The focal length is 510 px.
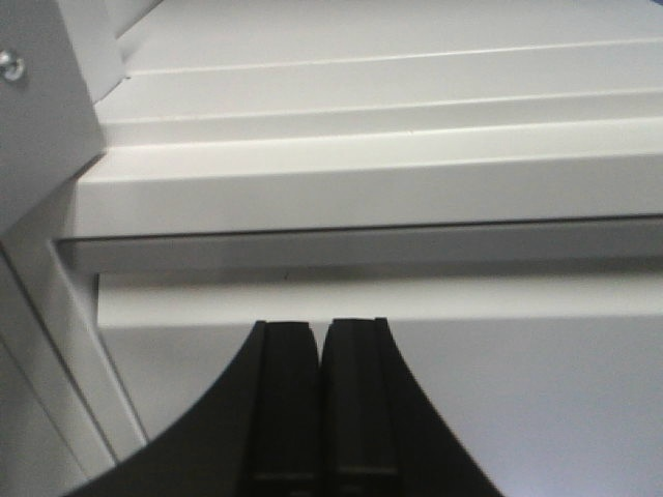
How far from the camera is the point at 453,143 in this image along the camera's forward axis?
171 millimetres

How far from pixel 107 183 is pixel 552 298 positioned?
0.162 meters

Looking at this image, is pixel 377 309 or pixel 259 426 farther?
pixel 377 309

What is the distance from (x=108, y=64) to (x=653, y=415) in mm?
268

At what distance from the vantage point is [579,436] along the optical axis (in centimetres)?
22.0

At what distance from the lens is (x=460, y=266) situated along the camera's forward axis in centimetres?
19.0

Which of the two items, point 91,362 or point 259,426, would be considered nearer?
point 259,426

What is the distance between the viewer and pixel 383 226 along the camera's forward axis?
179 millimetres

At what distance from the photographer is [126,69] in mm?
234

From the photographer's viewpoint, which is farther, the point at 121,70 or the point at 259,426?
the point at 121,70

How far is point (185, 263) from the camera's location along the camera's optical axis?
185mm

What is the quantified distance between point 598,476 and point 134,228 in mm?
229

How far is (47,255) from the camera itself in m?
0.185

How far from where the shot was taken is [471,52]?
0.230 meters

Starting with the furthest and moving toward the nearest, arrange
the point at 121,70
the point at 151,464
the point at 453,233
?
1. the point at 121,70
2. the point at 453,233
3. the point at 151,464

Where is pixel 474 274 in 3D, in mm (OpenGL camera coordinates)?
(58, -18, -190)

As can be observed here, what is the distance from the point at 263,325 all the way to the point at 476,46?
184 mm

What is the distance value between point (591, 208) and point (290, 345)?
12.9 cm

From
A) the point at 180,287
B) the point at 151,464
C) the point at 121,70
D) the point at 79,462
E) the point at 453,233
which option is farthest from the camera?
the point at 79,462

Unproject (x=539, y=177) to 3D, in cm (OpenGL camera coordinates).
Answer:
(7.0, 1.5, -16.3)

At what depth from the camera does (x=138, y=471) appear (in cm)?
6.4

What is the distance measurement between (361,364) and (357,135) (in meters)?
0.110

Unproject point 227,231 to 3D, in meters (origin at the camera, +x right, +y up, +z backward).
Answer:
(-0.032, -0.002, -0.177)
